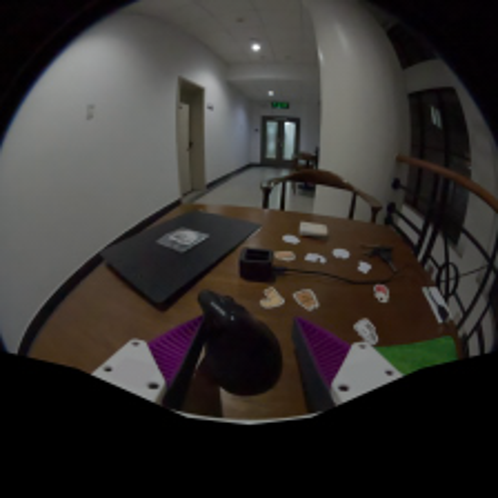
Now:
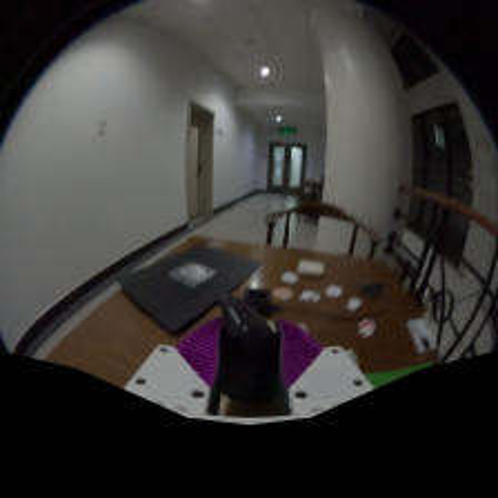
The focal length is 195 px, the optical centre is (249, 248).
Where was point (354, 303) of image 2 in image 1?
[364, 266]
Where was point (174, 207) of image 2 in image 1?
[166, 184]
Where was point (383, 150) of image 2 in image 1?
[380, 120]
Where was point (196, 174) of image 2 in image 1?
[188, 150]
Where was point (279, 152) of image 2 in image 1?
[271, 126]
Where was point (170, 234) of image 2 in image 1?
[163, 211]
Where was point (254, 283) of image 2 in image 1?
[253, 244]
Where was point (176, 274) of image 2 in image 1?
[164, 240]
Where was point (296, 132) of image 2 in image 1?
[289, 106]
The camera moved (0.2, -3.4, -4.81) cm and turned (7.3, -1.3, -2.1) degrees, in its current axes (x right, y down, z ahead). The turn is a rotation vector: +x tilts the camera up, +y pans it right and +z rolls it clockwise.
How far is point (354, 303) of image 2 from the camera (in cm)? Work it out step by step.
Match in image 1: (364, 266)
Lens distortion: too large to triangulate
Depth ≈ 36.6 cm
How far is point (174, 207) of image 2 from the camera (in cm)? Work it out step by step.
Match in image 1: (166, 184)
Lens distortion: too large to triangulate
Depth ≈ 253.7 cm
